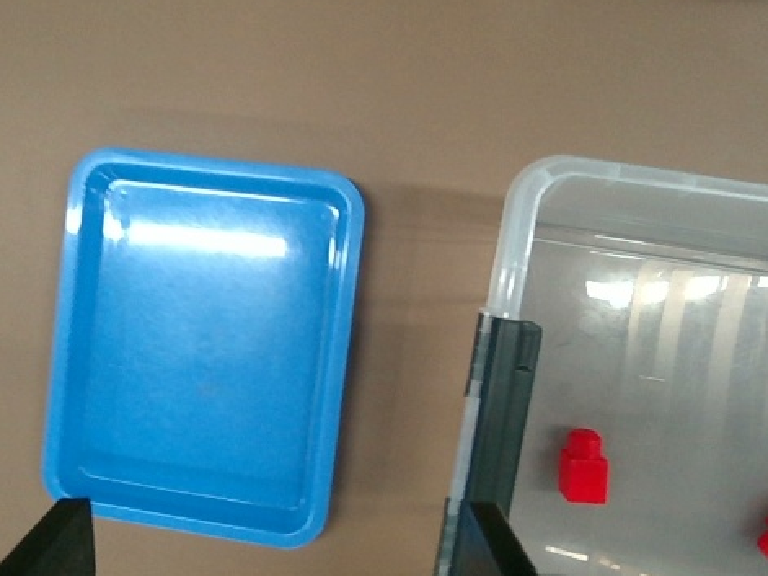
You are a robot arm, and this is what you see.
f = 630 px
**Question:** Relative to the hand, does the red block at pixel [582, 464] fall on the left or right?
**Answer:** right

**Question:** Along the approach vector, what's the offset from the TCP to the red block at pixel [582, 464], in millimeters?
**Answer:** 344

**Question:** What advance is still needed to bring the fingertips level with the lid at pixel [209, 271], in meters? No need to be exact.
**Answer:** 0.42

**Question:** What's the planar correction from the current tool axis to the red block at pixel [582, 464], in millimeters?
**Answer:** right 227 / down 104

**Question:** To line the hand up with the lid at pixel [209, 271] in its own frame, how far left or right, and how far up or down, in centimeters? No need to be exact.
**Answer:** left 9 / up 5

